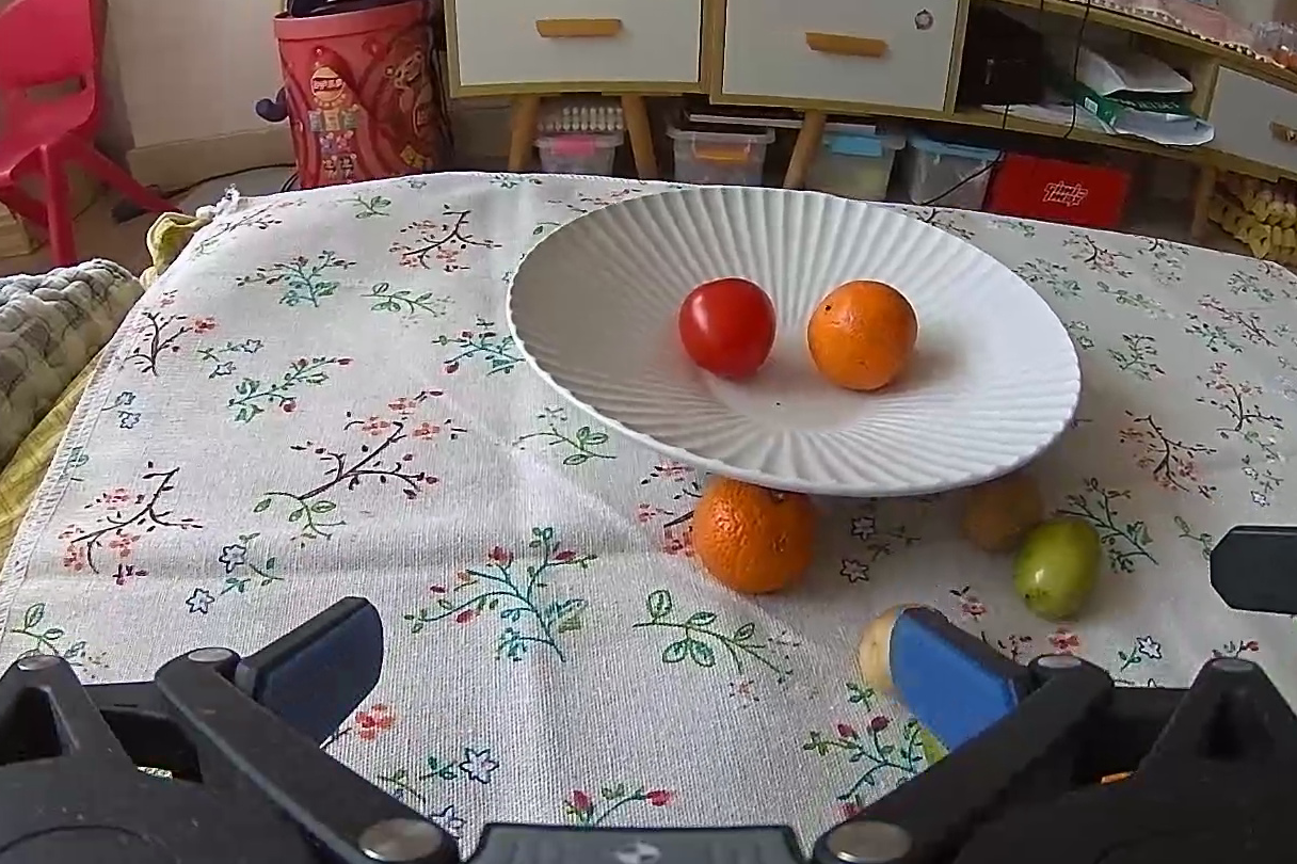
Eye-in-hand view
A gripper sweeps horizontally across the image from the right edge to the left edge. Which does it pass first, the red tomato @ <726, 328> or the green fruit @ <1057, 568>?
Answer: the green fruit
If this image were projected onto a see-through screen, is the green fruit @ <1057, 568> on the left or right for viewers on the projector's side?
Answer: right
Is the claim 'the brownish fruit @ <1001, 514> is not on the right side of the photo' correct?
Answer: no
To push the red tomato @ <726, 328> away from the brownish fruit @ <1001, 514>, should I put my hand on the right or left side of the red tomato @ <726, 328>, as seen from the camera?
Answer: right
